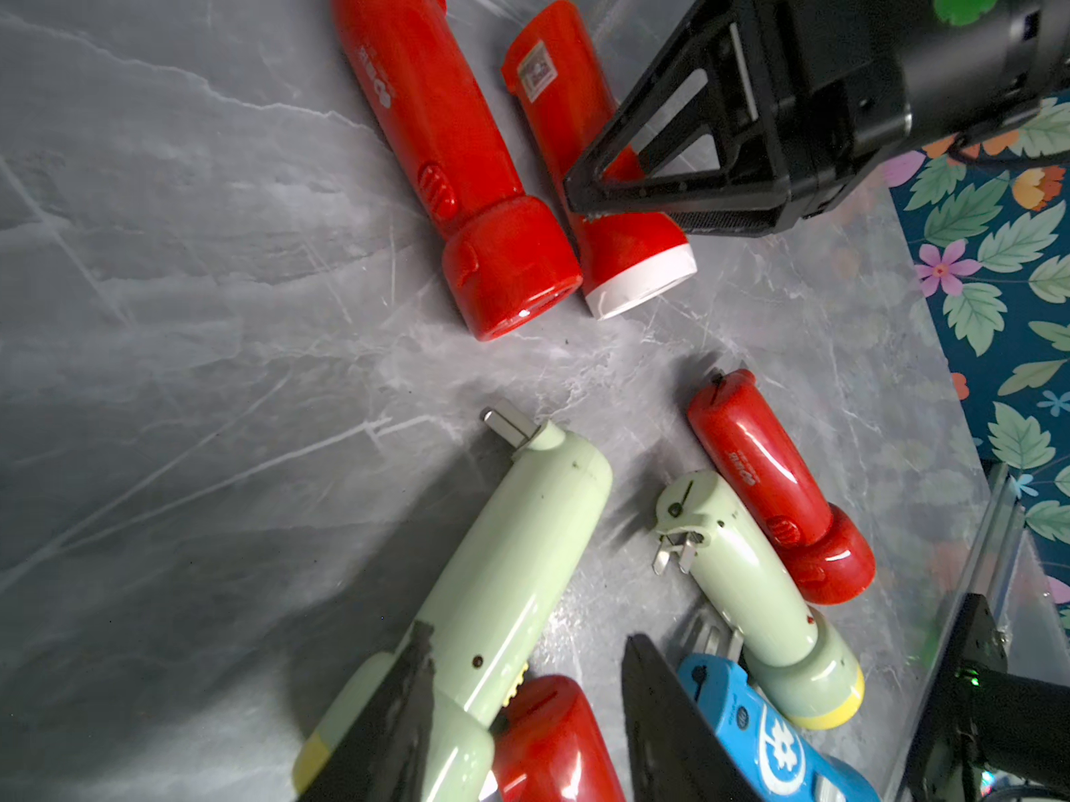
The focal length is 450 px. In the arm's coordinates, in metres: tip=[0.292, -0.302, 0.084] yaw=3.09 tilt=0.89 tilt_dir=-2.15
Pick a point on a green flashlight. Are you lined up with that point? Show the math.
Green flashlight: at (513, 549)
Going straight down, the gripper lands at: (472, 629)
Error right in the picture ≈ 0.013 m
Error up in the picture ≈ 0.020 m
Picture right, in the arm's axes = (cos(yaw), sin(yaw)) = (cos(3.09), sin(3.09)) = (-0.999, 0.052)
Picture up, in the arm's axes = (-sin(yaw), cos(yaw)) = (-0.052, -0.999)
Move = error right · picture right + error up · picture up = 0.013 · (-0.999, 0.052) + 0.020 · (-0.052, -0.999) = (-0.014, -0.019) m
New position = tip + move = (0.292, -0.302) + (-0.014, -0.019) = (0.278, -0.321) m
Distance to move = √((-0.014)² + (-0.019)²) = 0.024 m
Lined up (within 0.02 m)? 0.024 ≥ 0.02, so no
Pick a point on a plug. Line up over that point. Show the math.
Plug: at (507, 423)
Going straight down, the gripper lands at: (472, 629)
Error right in the picture ≈ 0.023 m
Error up in the picture ≈ 0.062 m
Picture right, in the arm's axes = (cos(yaw), sin(yaw)) = (cos(3.09), sin(3.09)) = (-0.999, 0.052)
Picture up, in the arm's axes = (-sin(yaw), cos(yaw)) = (-0.052, -0.999)
Move = error right · picture right + error up · picture up = 0.023 · (-0.999, 0.052) + 0.062 · (-0.052, -0.999) = (-0.026, -0.061) m
New position = tip + move = (0.292, -0.302) + (-0.026, -0.061) = (0.266, -0.363) m
Distance to move = √((-0.026)² + (-0.061)²) = 0.066 m
Lined up already (within 0.02 m)? 0.066 ≥ 0.02, so no
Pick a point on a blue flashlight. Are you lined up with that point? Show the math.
Blue flashlight: at (772, 743)
Going straight down, the gripper lands at: (472, 629)
Error right in the picture ≈ 0.141 m
Error up in the picture ≈ -0.055 m
Picture right, in the arm's axes = (cos(yaw), sin(yaw)) = (cos(3.09), sin(3.09)) = (-0.999, 0.052)
Picture up, in the arm's axes = (-sin(yaw), cos(yaw)) = (-0.052, -0.999)
Move = error right · picture right + error up · picture up = 0.141 · (-0.999, 0.052) + (-0.055) · (-0.052, -0.999) = (-0.138, 0.062) m
New position = tip + move = (0.292, -0.302) + (-0.138, 0.062) = (0.154, -0.240) m
Distance to move = √((-0.138)² + 0.062²) = 0.151 m
Lined up (within 0.02 m)? 0.151 ≥ 0.02, so no
